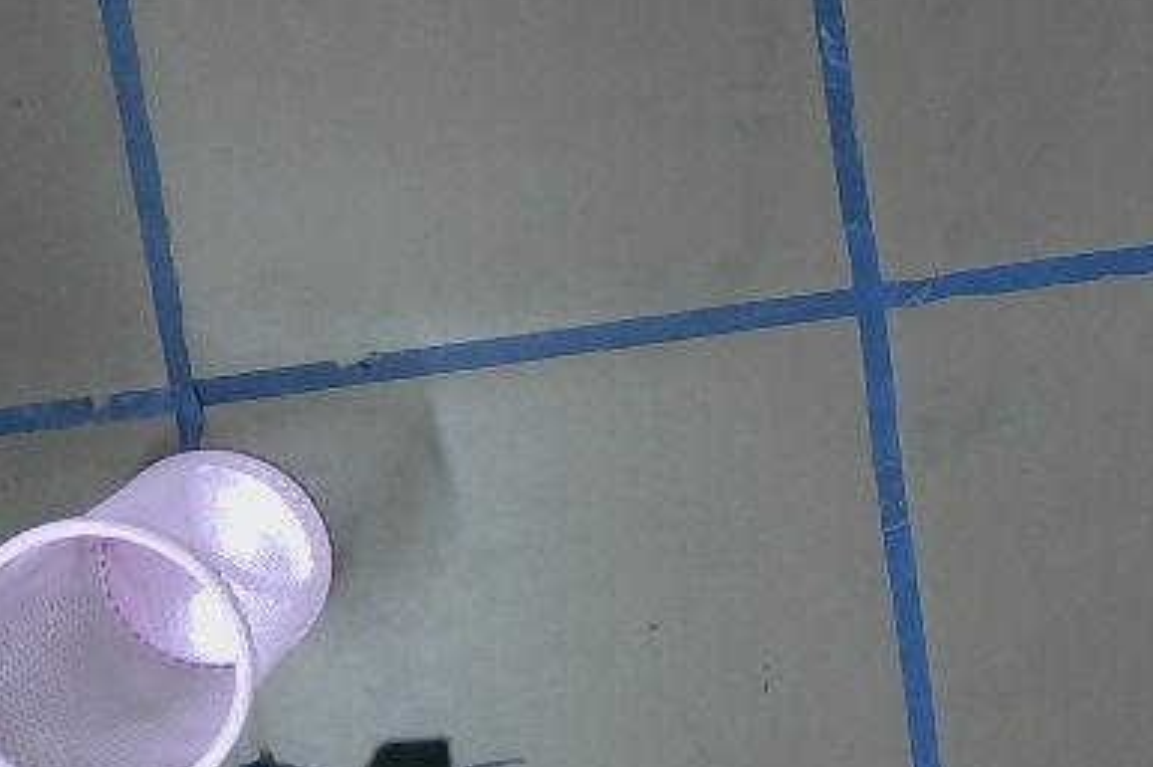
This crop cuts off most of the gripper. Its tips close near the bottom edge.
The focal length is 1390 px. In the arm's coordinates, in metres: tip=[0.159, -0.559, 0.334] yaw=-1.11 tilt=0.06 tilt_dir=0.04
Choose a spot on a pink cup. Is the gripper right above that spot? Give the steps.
Pink cup: pixel (112, 643)
Spot straight below the gripper: (779, 369)
Gap right in the image: about -0.238 m
Gap up in the image: about -0.090 m
Image right, in the arm's axes = (cos(yaw), sin(yaw)) = (cos(-1.11), sin(-1.11)) = (0.445, -0.896)
Image up, in the arm's axes = (-sin(yaw), cos(yaw)) = (0.896, 0.445)
Move = gap right * image right + gap up * image up = -0.238 * (0.445, -0.896) + (-0.090) * (0.896, 0.445) = (-0.187, 0.173) m
New position = tip + move = (0.159, -0.559) + (-0.187, 0.173) = (-0.028, -0.386) m
Distance to move = sqrt((-0.187)^2 + 0.173^2) = 0.255 m
Lined up (within 0.02 m)? 0.255 >= 0.02, so no
